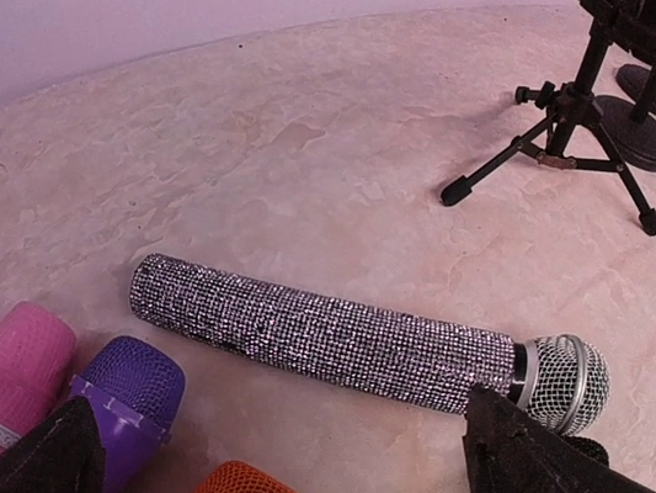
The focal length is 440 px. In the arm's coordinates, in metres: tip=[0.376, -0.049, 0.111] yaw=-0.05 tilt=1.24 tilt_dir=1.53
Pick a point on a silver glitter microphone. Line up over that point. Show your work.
Silver glitter microphone: pixel (403, 356)
Where the gripper would land: (286, 485)
Error right in the picture ≈ 0.051 m
Error up in the picture ≈ 0.047 m
Picture right, in the arm's axes = (cos(yaw), sin(yaw)) = (cos(-0.05), sin(-0.05)) = (0.999, -0.050)
Picture up, in the arm's axes = (-sin(yaw), cos(yaw)) = (0.050, 0.999)
Move = error right * picture right + error up * picture up = 0.051 * (0.999, -0.050) + 0.047 * (0.050, 0.999) = (0.053, 0.044) m
Goal = tip + move = (0.376, -0.049) + (0.053, 0.044) = (0.429, -0.005) m
Distance to move = sqrt(0.053^2 + 0.044^2) = 0.069 m
Lined up already (within 0.02 m)? 0.069 >= 0.02, so no
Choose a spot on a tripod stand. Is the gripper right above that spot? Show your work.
Tripod stand: pixel (572, 107)
Where the gripper would land: (286, 485)
Error right in the picture ≈ 0.205 m
Error up in the picture ≈ 0.192 m
Picture right, in the arm's axes = (cos(yaw), sin(yaw)) = (cos(-0.05), sin(-0.05)) = (0.999, -0.050)
Picture up, in the arm's axes = (-sin(yaw), cos(yaw)) = (0.050, 0.999)
Move = error right * picture right + error up * picture up = 0.205 * (0.999, -0.050) + 0.192 * (0.050, 0.999) = (0.214, 0.182) m
Goal = tip + move = (0.376, -0.049) + (0.214, 0.182) = (0.590, 0.133) m
Distance to move = sqrt(0.214^2 + 0.182^2) = 0.281 m
Lined up (within 0.02 m)? 0.281 >= 0.02, so no
